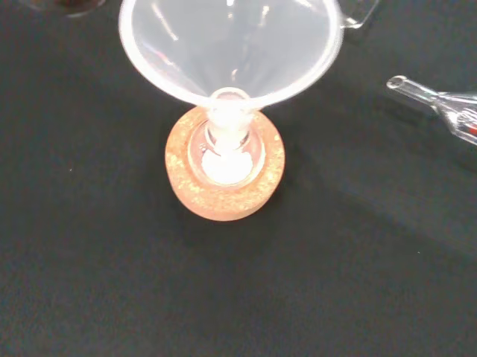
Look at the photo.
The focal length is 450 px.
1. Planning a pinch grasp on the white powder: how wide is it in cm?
2.0 cm
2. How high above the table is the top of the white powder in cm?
3.0 cm
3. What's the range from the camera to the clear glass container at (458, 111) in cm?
34.6 cm
